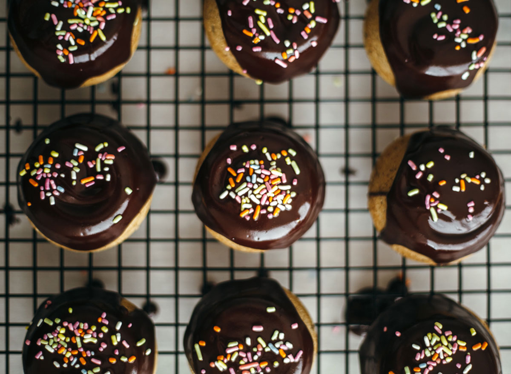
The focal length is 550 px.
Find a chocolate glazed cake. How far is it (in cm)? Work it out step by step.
Location: (259, 186)
Endpoints: (193, 188), (324, 183)
Size in the image = √((324 − 193)² + (188 − 183)²) = 131 px
Actual size ≈ 5.2 cm
Depth = focal length × actual size / size in the image = 550 × 5.2 / 131 = 21.8 cm
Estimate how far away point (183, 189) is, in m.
0.253
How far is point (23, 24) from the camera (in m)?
0.217
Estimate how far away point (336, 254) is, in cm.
25.5
